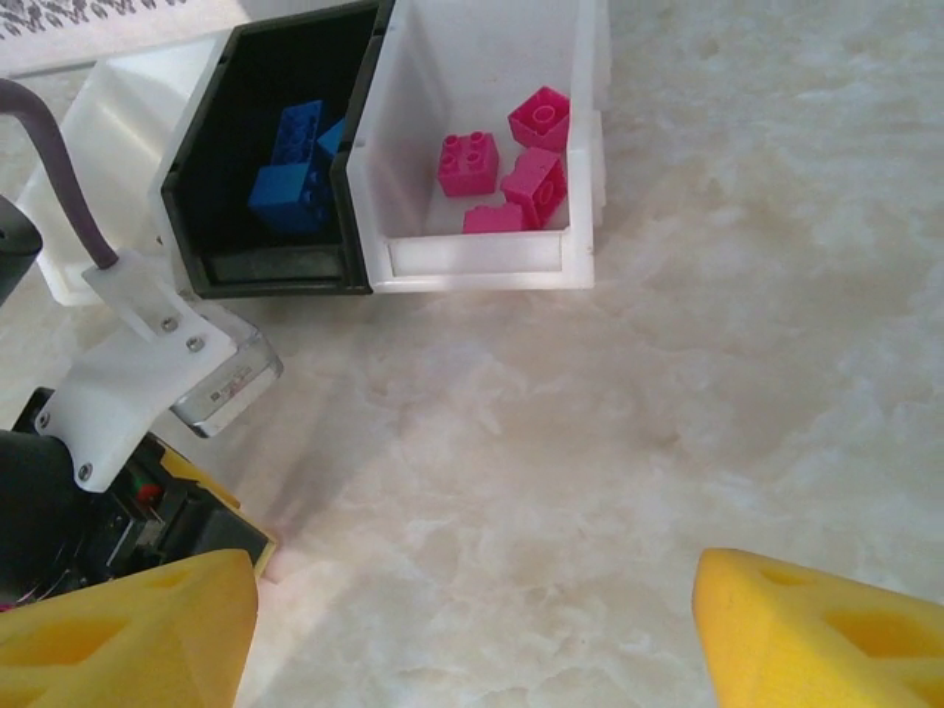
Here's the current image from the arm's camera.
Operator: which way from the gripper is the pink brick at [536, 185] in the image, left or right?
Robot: right
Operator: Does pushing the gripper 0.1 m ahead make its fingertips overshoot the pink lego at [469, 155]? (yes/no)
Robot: No.
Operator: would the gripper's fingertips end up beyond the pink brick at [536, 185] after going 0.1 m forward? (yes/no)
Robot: No.
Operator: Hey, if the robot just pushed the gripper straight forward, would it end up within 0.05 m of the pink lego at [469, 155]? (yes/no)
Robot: Yes.
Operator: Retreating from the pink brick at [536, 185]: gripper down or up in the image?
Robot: down
